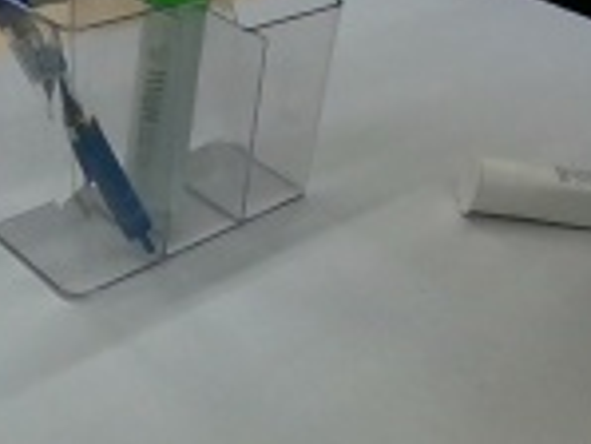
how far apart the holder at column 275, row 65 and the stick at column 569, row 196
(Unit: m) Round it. 0.14 metres
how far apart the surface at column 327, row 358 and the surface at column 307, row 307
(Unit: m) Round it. 0.03 metres
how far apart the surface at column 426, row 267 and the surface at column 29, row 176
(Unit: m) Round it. 0.16 metres
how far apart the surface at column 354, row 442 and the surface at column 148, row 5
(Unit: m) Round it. 0.18 metres
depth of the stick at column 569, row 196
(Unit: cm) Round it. 38 centimetres
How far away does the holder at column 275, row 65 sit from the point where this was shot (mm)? 321 millimetres
